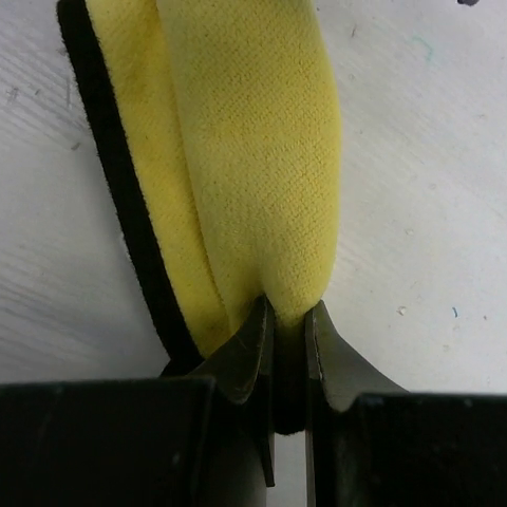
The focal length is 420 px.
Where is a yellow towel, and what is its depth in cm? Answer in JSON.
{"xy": [224, 85], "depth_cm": 12.1}
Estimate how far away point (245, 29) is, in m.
0.118
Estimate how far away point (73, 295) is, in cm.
14.1
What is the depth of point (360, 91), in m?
0.180
